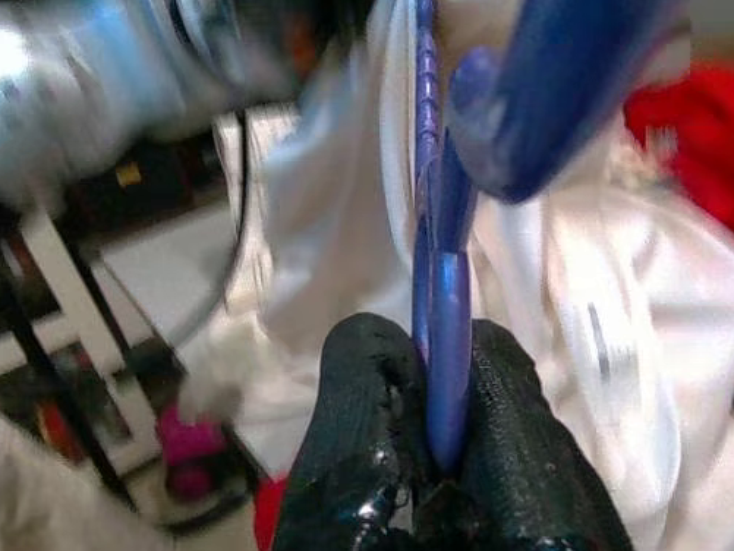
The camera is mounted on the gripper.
Along the camera's viewing axis, point (547, 422) is three inches out.
Point (82, 476) appears at a camera distance of twenty-eight inches.
Between point (227, 59) and point (529, 144), the greater distance from the camera belongs to point (227, 59).
The camera depth at point (261, 333) is sixteen inches.
Going straight from point (551, 459) to point (82, 476) covers thirty inches.
The camera's distance to point (630, 433) comes out to eight inches.
As the crow flies, point (261, 333) to point (227, 59) is nine inches.
